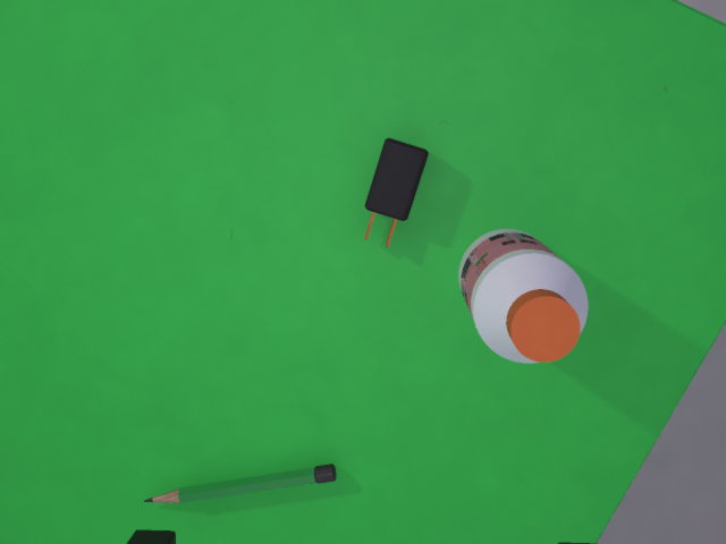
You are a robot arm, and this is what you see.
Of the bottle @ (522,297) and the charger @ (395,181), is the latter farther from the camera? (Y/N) Y.
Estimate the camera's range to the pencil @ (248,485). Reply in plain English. I'd say 0.45 m.
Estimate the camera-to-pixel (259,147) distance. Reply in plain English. That's 0.42 m.
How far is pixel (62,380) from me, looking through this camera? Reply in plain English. 0.45 m.
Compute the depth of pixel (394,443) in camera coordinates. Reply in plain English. 0.45 m or so.
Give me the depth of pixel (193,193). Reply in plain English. Estimated at 0.42 m.
